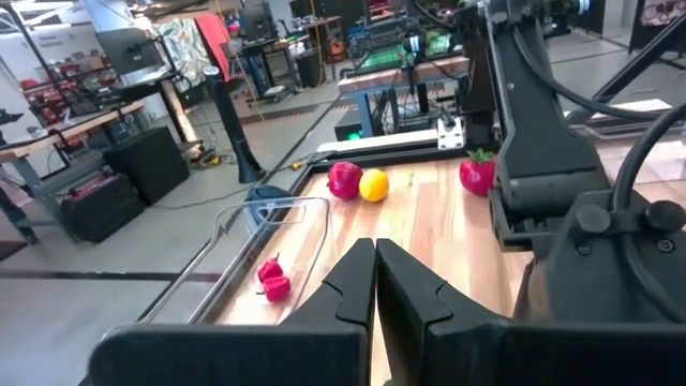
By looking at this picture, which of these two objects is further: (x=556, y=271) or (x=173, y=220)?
(x=173, y=220)

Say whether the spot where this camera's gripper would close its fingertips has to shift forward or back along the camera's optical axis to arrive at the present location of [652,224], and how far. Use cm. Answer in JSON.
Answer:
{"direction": "forward", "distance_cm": 2.9}

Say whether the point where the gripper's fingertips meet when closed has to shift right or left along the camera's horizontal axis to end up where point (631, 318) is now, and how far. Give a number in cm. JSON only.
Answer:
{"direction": "right", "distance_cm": 9.8}

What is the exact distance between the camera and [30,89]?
10.624 feet

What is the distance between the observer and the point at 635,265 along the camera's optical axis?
0.439ft

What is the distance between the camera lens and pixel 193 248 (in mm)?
2374

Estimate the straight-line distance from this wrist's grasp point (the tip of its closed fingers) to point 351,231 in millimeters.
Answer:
447

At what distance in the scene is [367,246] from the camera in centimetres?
9.8

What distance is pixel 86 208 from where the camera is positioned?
2760 mm

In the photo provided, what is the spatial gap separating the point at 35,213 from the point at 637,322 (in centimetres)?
427.5

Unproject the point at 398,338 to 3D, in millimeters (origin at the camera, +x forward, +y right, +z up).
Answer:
(77, 12, -32)

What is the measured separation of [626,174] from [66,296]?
2.882 m

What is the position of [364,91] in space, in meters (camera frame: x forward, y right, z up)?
(1.740, 0.099, 0.522)

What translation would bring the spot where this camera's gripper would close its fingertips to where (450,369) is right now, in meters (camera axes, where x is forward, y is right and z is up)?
(-0.060, 0.005, -0.006)

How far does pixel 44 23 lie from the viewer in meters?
3.429

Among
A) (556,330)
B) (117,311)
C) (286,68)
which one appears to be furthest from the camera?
(286,68)

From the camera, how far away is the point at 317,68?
5500 mm

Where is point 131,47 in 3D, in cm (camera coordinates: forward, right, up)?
(344.7, -214.7, 148.6)

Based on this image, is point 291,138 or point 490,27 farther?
point 291,138

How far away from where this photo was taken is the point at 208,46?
14.167 feet

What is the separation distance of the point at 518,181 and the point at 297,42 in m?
5.703

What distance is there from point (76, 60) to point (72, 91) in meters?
0.644

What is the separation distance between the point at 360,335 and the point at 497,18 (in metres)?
0.336

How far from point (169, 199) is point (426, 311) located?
360.4 cm

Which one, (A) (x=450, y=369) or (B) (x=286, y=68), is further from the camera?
(B) (x=286, y=68)

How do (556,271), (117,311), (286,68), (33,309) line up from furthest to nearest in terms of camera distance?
(286,68)
(33,309)
(117,311)
(556,271)

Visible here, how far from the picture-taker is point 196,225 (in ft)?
8.730
